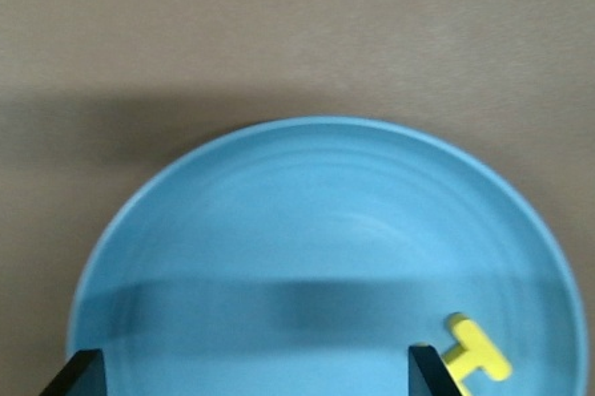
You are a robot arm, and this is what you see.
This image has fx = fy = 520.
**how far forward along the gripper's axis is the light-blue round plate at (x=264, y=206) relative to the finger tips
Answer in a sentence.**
The remaining forward travel before the fingers are even with the light-blue round plate is 49 mm.

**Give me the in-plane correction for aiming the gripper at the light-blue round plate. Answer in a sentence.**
The planar move that aligns the end effector with the light-blue round plate is 0 mm to the right and 38 mm up.

